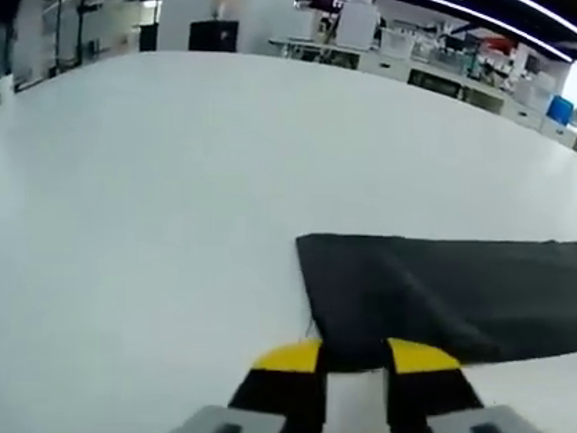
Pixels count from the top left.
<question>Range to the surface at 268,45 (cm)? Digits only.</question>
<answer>236.0</answer>
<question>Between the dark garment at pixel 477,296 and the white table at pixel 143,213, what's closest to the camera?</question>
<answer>dark garment</answer>
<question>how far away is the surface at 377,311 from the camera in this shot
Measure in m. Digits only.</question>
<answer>0.143</answer>
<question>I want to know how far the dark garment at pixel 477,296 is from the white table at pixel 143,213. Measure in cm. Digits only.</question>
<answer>23.7</answer>
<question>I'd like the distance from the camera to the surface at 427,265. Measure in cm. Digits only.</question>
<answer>17.2</answer>
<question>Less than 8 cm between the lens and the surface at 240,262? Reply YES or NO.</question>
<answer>NO</answer>
